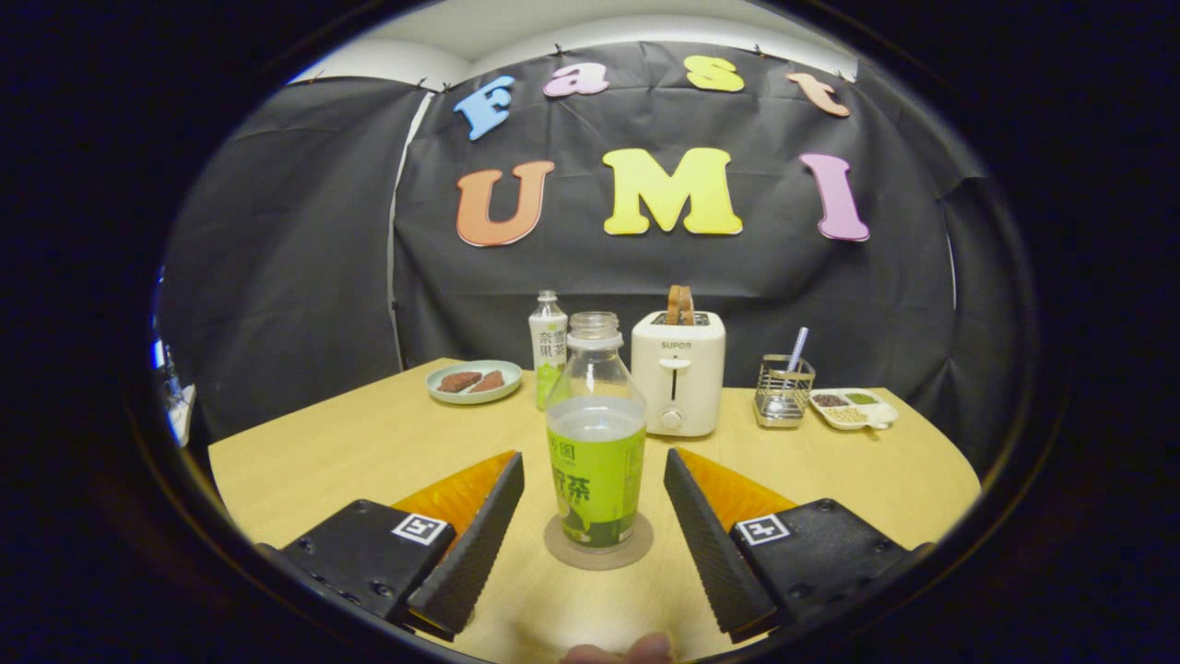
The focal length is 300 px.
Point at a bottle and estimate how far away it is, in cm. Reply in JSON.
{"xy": [595, 420], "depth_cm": 15.7}
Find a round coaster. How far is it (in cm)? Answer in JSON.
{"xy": [616, 559], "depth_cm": 18.1}
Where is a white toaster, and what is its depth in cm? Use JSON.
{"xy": [678, 351], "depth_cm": 37.9}
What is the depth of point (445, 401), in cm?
54.1
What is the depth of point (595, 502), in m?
0.165
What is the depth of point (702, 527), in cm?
8.1
